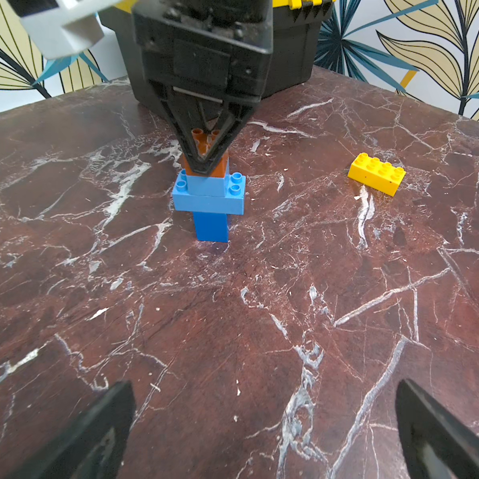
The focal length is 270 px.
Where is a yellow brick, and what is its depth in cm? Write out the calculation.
Location: (373, 172)
Opposite edges: (352, 163), (400, 183)
Size in the image = √((400 − 352)² + (183 − 163)²) = 52 px
Physical size ≈ 6.3 cm
Distance from the camera = focal length × physical size / size in the image = 270 × 6.3 / 52 = 32.7 cm
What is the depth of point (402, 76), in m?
0.601
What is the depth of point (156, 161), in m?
0.362
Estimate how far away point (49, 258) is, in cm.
25.5
